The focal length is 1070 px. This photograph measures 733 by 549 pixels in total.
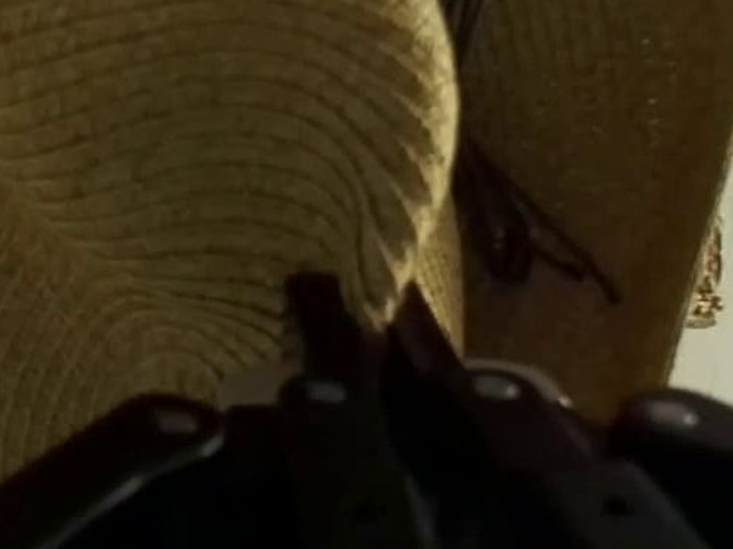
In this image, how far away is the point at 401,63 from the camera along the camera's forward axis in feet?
0.534

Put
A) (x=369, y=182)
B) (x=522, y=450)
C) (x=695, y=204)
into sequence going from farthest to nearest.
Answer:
(x=695, y=204), (x=369, y=182), (x=522, y=450)

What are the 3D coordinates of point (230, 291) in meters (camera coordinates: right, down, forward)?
(-0.022, 0.003, 0.170)

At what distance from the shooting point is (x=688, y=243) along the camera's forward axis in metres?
0.219

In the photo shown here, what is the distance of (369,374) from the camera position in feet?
0.448

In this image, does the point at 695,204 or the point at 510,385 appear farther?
the point at 695,204

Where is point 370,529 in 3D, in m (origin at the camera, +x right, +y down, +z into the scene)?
(0.000, 0.022, 0.098)

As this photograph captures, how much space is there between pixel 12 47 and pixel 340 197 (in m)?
0.057

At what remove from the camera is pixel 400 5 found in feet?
0.535

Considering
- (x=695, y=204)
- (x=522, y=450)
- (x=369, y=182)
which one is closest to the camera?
(x=522, y=450)

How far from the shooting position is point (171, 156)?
0.166 metres

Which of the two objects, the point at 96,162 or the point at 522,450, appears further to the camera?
the point at 96,162

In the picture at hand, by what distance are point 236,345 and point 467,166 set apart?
0.077 metres

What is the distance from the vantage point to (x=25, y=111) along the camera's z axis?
0.534 feet

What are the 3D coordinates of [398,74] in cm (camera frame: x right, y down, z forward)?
(0.5, -3.0, 16.3)

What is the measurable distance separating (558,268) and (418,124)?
0.242 feet

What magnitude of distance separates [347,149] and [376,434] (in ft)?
0.189

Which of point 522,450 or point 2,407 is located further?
point 2,407

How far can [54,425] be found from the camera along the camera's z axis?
178mm

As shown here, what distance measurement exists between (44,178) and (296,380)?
6.3cm

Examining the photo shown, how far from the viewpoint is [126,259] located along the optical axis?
0.172 m

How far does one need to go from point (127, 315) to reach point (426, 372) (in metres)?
0.057

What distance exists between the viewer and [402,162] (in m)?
0.163
